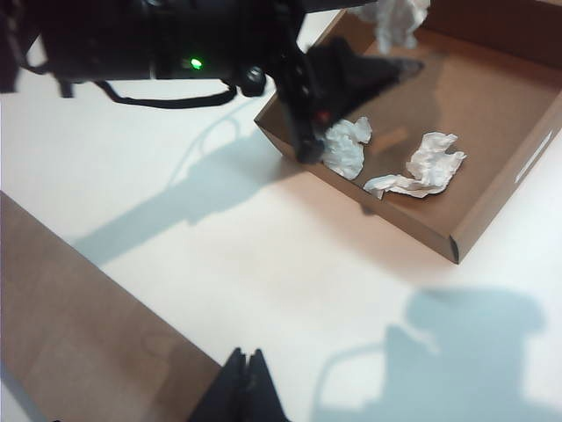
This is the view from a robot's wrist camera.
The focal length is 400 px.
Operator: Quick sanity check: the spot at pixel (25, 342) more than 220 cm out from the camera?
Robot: No.
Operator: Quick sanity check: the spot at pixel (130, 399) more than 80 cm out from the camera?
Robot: Yes.
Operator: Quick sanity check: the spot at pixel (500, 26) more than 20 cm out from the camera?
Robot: Yes.
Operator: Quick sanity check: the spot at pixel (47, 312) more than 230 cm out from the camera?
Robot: No.
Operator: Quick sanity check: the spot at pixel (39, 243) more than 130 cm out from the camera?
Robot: Yes.
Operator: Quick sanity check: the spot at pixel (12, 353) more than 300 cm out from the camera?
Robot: No.
